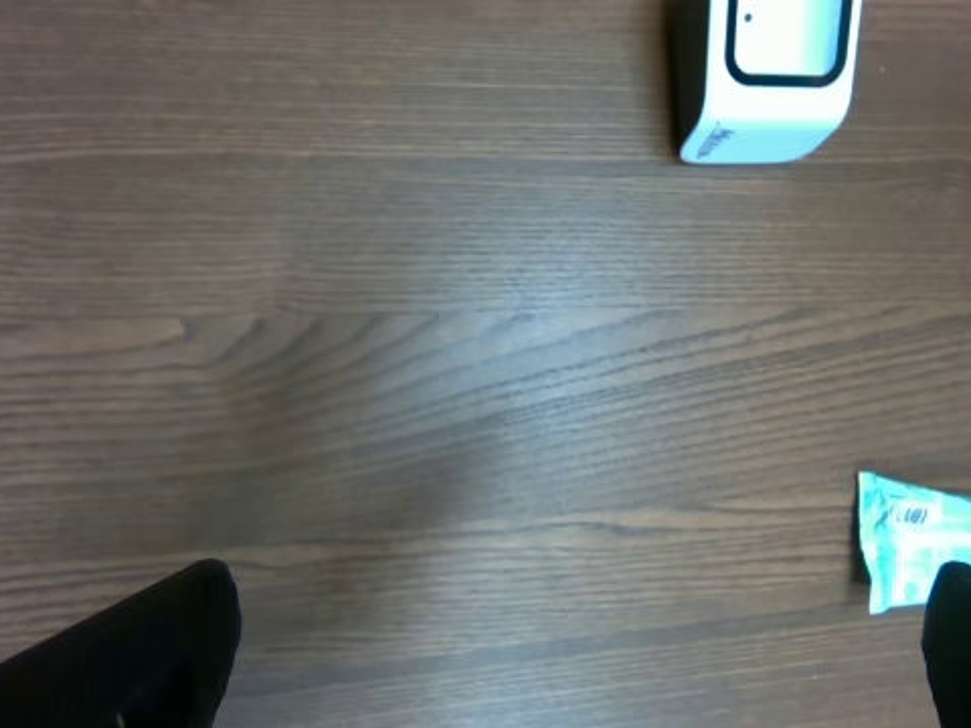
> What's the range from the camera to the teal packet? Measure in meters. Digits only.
0.410
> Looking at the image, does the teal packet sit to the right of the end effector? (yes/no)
yes
